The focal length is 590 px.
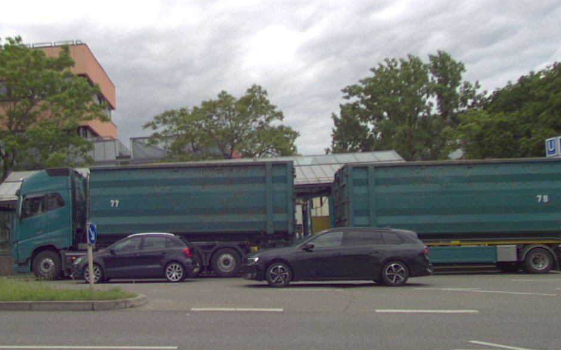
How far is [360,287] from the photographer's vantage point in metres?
14.1

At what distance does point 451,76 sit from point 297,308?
195ft

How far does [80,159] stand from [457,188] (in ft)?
88.9

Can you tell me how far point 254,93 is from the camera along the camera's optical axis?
34.2 metres

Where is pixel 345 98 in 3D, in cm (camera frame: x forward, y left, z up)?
(7413, -746, 881)

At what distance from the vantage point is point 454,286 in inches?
560

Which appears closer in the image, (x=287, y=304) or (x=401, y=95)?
(x=287, y=304)

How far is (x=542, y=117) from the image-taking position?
57.6 m

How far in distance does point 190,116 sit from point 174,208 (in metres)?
15.3

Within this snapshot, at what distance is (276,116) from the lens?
35.3 m

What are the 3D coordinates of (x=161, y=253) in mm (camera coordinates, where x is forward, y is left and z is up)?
(17108, 3496, -2242)

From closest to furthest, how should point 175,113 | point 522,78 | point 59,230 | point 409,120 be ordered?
point 59,230
point 175,113
point 522,78
point 409,120

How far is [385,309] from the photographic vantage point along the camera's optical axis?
9847 mm

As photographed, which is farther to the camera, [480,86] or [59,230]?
[480,86]

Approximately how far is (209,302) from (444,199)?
11.9 meters

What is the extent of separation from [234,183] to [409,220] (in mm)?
5795

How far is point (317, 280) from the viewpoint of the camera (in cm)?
1444

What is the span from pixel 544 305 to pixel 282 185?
35.6ft

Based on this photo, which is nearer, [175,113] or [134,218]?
[134,218]

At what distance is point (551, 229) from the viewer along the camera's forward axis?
67.5 ft

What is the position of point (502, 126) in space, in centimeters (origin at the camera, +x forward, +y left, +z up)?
(5953, -2007, 427)

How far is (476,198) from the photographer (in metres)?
20.5

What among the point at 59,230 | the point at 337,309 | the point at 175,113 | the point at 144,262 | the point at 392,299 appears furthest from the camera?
the point at 175,113
